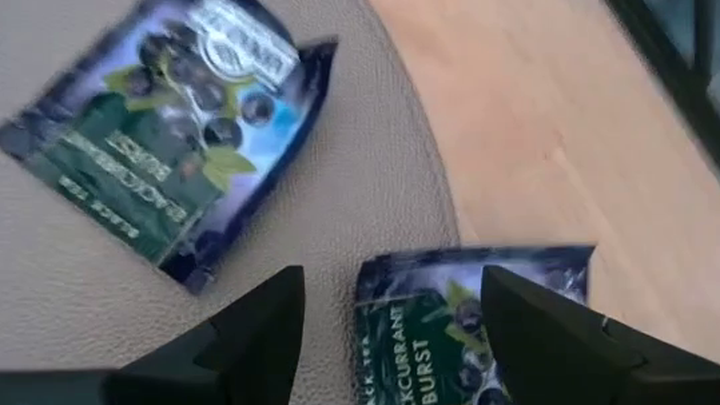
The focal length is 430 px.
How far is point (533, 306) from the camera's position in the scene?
0.08m

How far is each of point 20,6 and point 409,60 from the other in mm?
113

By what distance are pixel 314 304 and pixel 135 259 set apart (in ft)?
0.16

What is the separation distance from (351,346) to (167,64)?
0.09 meters

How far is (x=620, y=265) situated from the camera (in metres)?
0.15

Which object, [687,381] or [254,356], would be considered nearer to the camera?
[687,381]

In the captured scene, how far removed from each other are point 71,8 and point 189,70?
40 mm

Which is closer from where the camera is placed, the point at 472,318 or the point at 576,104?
the point at 472,318

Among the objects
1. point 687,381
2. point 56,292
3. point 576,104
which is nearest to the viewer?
point 687,381

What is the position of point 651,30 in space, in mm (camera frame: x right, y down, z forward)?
(116, -69, 173)

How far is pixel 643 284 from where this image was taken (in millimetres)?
148

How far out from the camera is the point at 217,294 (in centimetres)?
11.2

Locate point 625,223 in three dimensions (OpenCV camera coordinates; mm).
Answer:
(94, 8, 152)

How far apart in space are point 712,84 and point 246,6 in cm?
17.6

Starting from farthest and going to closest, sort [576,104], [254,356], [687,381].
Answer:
[576,104] → [254,356] → [687,381]

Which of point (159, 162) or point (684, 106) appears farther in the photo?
point (684, 106)

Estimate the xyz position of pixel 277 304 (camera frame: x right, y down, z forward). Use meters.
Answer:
(-0.016, 0.019, 0.082)

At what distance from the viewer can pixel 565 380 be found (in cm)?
6.9

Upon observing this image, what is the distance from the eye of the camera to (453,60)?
0.15m

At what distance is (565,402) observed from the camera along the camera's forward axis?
7.0 cm

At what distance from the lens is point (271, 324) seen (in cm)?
7.7

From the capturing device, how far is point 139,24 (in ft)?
0.39

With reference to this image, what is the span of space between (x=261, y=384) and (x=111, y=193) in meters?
0.07
